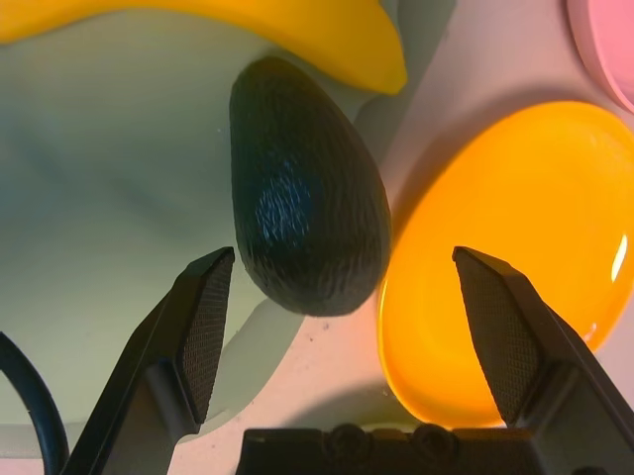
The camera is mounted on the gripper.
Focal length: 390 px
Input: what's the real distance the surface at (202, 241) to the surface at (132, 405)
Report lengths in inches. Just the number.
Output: 4.1
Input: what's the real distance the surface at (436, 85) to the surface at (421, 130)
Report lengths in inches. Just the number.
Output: 0.8
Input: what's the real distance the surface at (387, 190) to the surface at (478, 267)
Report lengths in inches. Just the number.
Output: 3.4
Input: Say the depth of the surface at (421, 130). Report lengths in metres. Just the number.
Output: 0.186
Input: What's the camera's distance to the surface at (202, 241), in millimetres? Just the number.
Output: 169
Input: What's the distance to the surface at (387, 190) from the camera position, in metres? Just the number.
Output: 0.191
